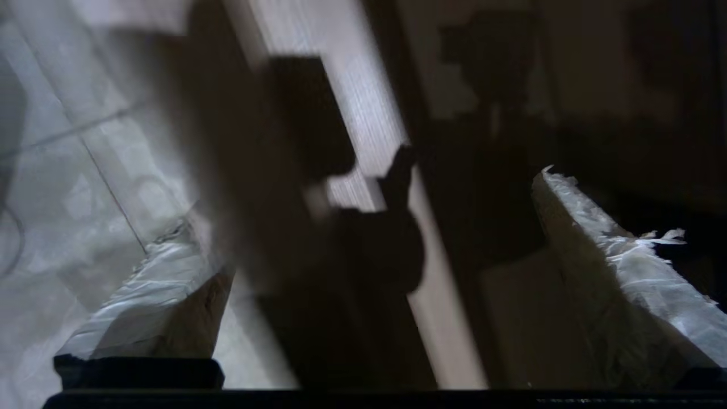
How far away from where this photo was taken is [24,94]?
44.5 cm

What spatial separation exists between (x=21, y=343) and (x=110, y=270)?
15.3 cm

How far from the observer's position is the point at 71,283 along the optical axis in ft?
1.676

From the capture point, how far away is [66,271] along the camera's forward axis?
50.5cm

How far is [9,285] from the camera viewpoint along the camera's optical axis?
0.495 m

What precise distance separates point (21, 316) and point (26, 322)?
0.037 feet

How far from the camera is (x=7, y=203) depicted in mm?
467

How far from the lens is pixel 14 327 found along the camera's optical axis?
19.73 inches

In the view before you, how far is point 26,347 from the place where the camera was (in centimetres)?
51.0

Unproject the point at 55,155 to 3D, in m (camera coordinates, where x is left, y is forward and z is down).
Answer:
(0.404, 0.467, -0.066)

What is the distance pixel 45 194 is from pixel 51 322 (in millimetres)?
185

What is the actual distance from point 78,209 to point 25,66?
7.20 inches

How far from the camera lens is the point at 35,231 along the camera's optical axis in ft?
1.592

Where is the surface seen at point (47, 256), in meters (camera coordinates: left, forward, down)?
(0.438, 0.496, 0.068)

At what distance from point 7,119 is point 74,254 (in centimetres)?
18.6

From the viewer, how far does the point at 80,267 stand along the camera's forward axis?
50.8 centimetres

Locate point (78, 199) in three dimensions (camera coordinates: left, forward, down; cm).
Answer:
(38.9, 48.7, -1.0)
